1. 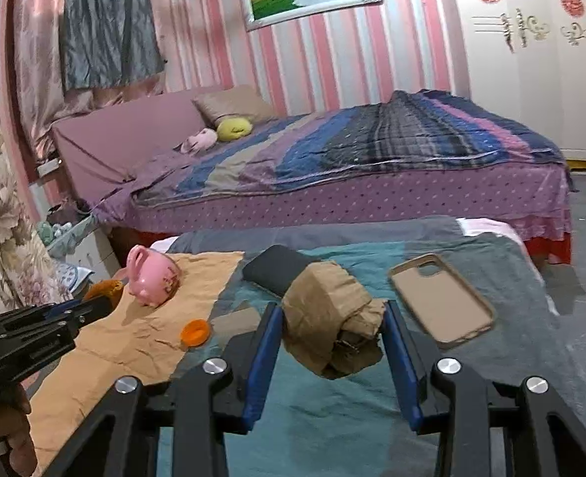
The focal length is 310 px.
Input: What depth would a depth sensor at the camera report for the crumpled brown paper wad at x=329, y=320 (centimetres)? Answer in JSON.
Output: {"answer_cm": 11.3}
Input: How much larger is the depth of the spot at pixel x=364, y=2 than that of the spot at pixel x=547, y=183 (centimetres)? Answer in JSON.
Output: {"answer_cm": 139.5}
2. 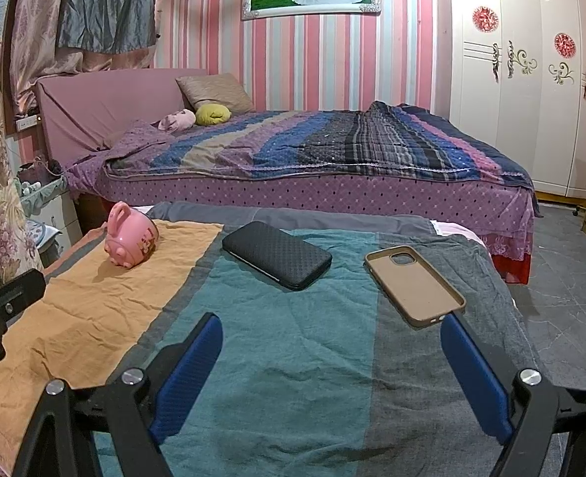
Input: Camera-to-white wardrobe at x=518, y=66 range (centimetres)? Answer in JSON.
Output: {"answer_cm": 154.0}
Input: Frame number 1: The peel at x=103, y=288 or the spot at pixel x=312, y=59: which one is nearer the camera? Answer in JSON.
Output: {"answer": "peel at x=103, y=288"}
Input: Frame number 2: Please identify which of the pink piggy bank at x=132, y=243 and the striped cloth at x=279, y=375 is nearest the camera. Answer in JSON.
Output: {"answer": "striped cloth"}
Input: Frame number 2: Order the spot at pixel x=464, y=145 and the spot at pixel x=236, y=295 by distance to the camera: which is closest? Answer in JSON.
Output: {"answer": "spot at pixel x=236, y=295"}
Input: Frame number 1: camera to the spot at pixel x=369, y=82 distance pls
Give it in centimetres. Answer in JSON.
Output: {"answer_cm": 245.0}
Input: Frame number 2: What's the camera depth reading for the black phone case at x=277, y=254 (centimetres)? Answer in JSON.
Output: {"answer_cm": 41.7}
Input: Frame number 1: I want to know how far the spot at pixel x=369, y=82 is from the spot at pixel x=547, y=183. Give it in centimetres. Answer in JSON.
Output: {"answer_cm": 218.1}
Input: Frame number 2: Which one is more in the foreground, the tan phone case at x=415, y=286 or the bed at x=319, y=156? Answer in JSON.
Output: {"answer": "tan phone case"}
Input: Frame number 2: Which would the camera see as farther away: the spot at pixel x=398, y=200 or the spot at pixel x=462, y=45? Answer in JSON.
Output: {"answer": "spot at pixel x=462, y=45"}
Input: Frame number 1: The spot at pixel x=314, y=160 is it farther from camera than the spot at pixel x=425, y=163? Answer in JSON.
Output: {"answer": true}
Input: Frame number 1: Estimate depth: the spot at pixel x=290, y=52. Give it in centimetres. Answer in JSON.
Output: {"answer_cm": 252.3}
